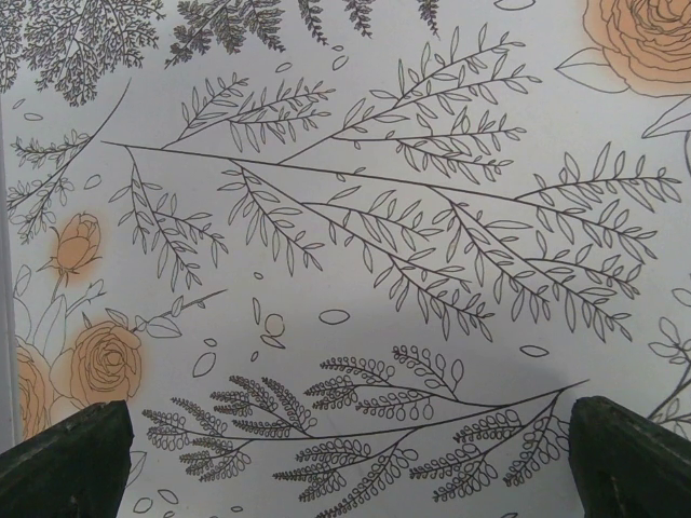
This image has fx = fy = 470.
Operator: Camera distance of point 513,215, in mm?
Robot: Around 108mm
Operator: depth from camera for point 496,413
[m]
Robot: Around 0.104m
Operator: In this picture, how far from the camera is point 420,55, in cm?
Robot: Around 12.0cm
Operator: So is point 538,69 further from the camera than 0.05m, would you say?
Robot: Yes
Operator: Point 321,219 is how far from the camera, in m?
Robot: Around 0.122m
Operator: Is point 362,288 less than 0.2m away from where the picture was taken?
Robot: Yes
